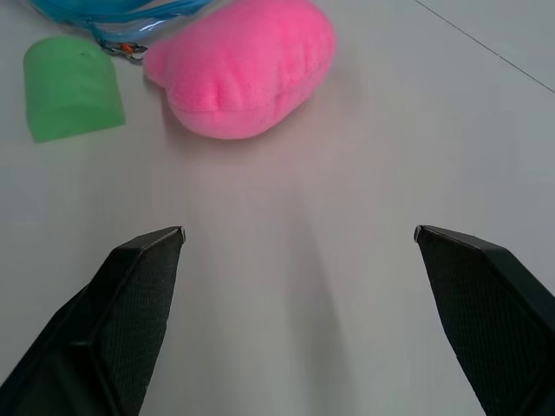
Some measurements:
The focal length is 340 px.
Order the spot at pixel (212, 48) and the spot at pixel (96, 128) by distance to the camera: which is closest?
the spot at pixel (212, 48)
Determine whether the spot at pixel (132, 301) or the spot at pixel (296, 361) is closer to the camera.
the spot at pixel (132, 301)
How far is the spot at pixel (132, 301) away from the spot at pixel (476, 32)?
34.8 centimeters
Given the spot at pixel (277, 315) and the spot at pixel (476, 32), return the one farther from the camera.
the spot at pixel (476, 32)
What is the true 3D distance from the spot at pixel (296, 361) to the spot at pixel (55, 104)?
17.6 centimeters
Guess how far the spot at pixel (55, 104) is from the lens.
17.8 centimeters
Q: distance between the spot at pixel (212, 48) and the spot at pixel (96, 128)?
8.9 centimeters
